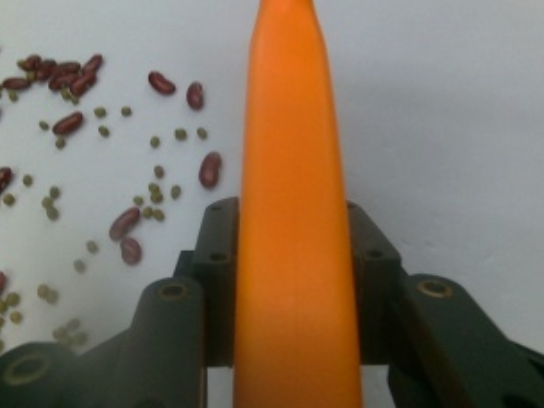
Operator: What distance is the surface at (373, 331) from the camera at?
a) 8.0 cm
b) 4.9 cm
c) 3.0 cm
d) 1.8 cm
Robot: a)
Operator: For this image, determine the depth of the surface at (473, 314).
a) 24.4 cm
b) 12.7 cm
c) 6.6 cm
Robot: c)
Operator: distance camera the surface at (38, 267)
a) 7.4 cm
b) 1.7 cm
c) 15.4 cm
d) 3.5 cm
Robot: c)
Operator: Distance of the surface at (433, 165) relative to the surface at (276, 399)?
a) 2.1 cm
b) 7.0 cm
c) 3.9 cm
d) 12.9 cm
Robot: d)
Operator: What's the depth of the surface at (433, 165) in this frame?
a) 8.2 cm
b) 11.6 cm
c) 16.5 cm
Robot: c)
Operator: Find the distance between the surface at (276, 399) and the camera.
a) 6.5 cm
b) 10.1 cm
Robot: a)
